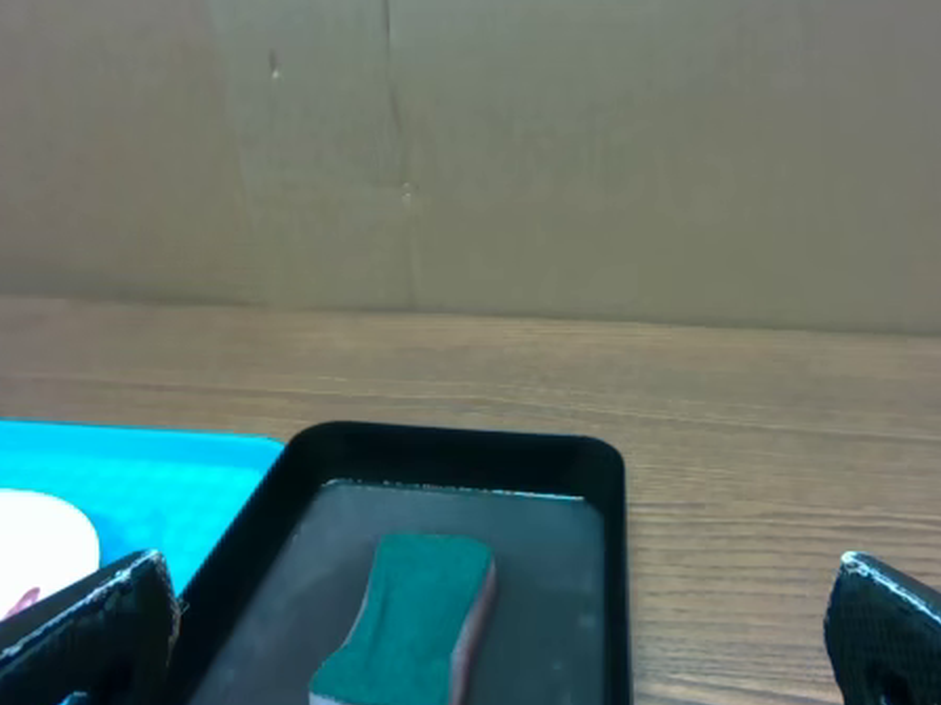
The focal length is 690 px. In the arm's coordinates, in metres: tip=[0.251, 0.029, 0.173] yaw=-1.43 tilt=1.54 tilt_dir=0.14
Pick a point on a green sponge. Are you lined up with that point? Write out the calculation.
Green sponge: at (392, 676)
Spot straight below the gripper: below the picture
Offset right in the picture: about -0.043 m
Offset up in the picture: about 0.105 m
Picture right, in the arm's axes = (cos(yaw), sin(yaw)) = (cos(-1.43), sin(-1.43)) = (0.140, -0.990)
Picture up, in the arm's axes = (-sin(yaw), cos(yaw)) = (0.990, 0.140)
Move = offset right * picture right + offset up * picture up = -0.043 * (0.140, -0.990) + 0.105 * (0.990, 0.140) = (0.098, 0.057) m
New position = tip + move = (0.251, 0.029) + (0.098, 0.057) = (0.349, 0.086) m
Distance to move = sqrt(0.098^2 + 0.057^2) = 0.113 m
Lined up (within 0.02 m)? 0.113 >= 0.02, so no
